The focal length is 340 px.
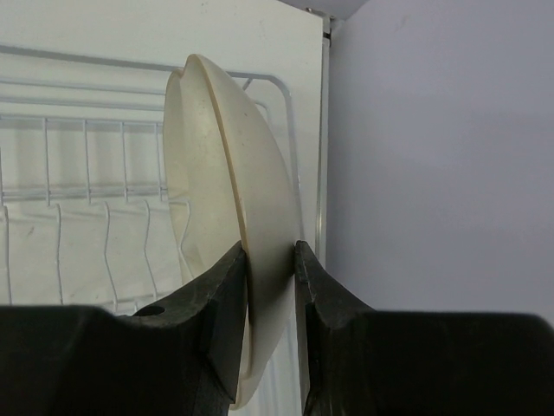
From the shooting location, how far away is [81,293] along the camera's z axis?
301mm

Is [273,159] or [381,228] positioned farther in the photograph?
[381,228]

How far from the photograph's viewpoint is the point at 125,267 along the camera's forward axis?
0.319 metres

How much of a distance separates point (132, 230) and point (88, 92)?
13.4 cm

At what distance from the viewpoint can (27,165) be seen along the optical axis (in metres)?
0.286

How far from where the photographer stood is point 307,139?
0.423 metres

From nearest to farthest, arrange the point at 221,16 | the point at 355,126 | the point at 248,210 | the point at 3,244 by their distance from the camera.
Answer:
1. the point at 248,210
2. the point at 3,244
3. the point at 221,16
4. the point at 355,126

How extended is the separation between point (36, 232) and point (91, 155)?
0.080 metres

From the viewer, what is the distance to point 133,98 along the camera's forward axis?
0.328 m

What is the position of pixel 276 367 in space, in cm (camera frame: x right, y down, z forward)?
(-0.9, 18.6, 38.9)

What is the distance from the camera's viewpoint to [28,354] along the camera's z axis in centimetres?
3.1

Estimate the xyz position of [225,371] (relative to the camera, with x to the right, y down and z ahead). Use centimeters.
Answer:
(-1.5, 4.2, 8.7)

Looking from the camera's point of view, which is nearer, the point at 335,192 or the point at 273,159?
the point at 273,159

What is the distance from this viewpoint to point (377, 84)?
1.321 ft

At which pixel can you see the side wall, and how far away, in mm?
(433, 156), 328 mm

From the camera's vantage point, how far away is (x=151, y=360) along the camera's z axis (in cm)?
4.8

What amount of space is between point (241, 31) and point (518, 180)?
1.039 feet

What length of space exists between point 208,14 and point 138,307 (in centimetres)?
31.3
